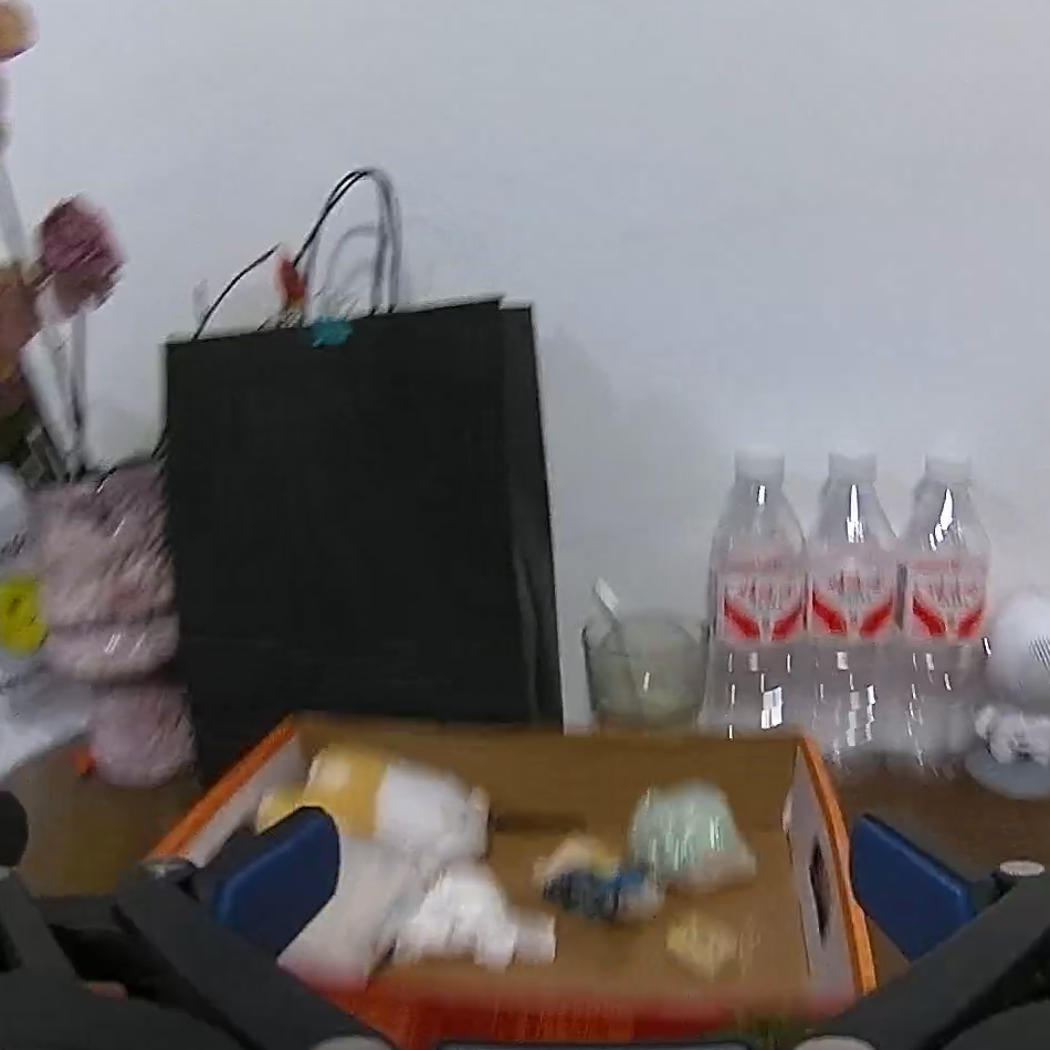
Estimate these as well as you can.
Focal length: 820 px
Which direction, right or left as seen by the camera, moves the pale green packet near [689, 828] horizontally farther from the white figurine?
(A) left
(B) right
A
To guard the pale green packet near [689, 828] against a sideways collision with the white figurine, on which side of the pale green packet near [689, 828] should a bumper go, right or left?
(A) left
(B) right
B
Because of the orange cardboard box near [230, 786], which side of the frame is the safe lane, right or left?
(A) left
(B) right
B
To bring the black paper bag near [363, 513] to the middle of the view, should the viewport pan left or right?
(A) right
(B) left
B
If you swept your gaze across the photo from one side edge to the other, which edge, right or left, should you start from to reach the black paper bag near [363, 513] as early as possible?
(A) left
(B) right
A
